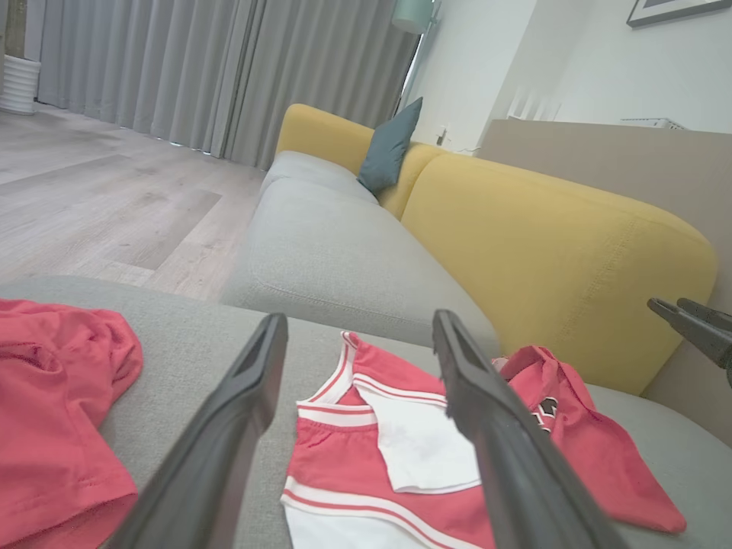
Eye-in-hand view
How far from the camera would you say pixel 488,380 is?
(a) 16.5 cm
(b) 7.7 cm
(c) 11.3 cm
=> b
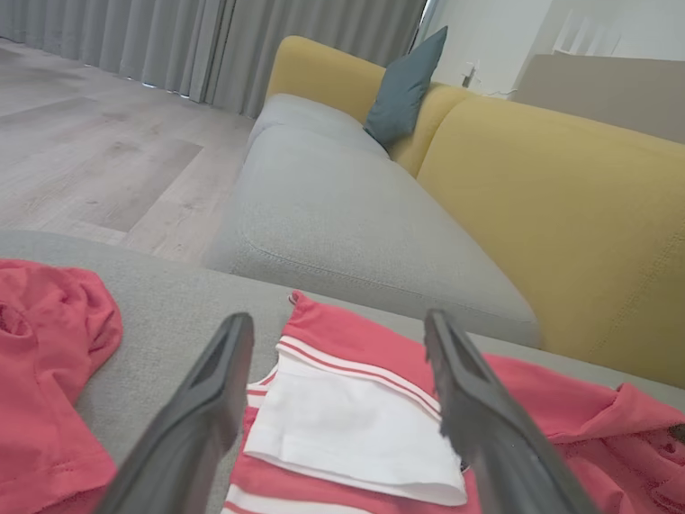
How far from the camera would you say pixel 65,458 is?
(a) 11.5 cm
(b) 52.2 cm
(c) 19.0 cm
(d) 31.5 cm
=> c
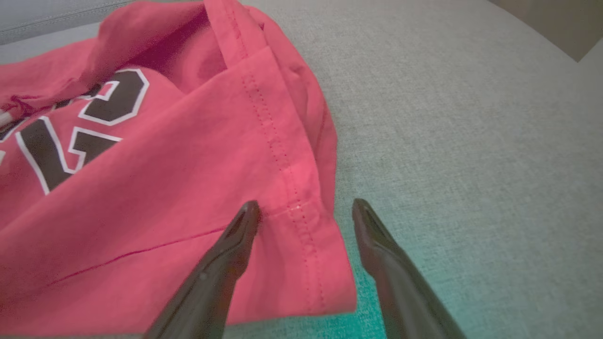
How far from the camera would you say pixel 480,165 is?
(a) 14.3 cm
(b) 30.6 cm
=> a
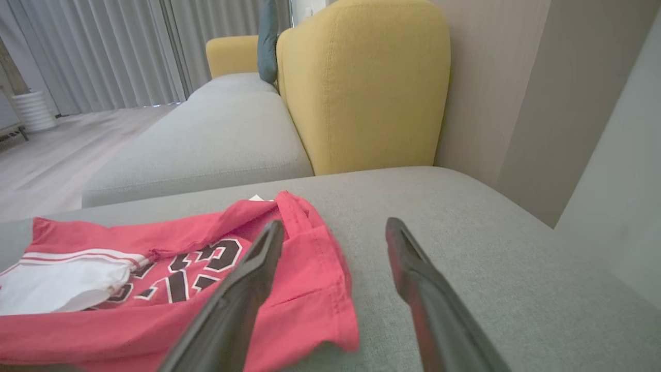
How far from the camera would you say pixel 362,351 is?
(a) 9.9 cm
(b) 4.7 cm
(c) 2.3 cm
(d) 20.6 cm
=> d
